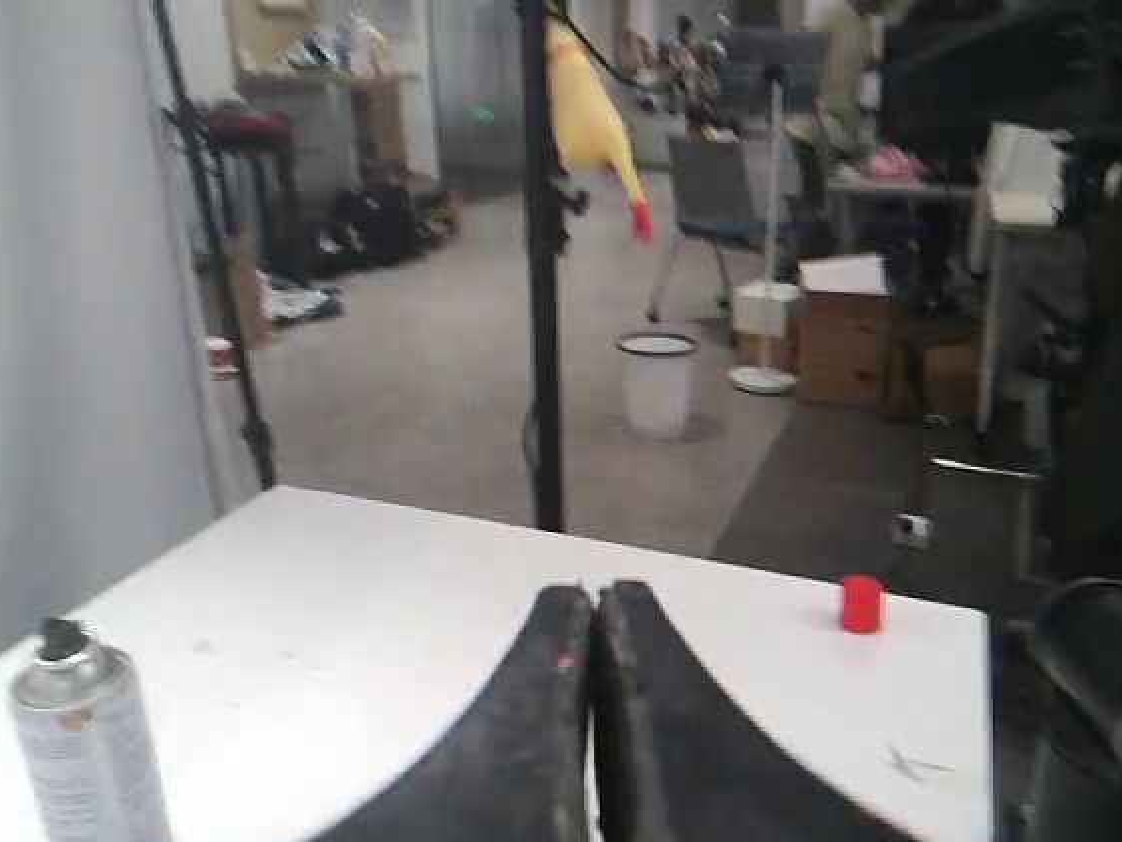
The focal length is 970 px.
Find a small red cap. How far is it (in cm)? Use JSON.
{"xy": [862, 602], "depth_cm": 77.4}
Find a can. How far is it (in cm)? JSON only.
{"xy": [92, 777], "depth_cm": 49.0}
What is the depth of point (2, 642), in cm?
107.4
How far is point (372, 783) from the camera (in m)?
0.612
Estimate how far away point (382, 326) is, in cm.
428.4
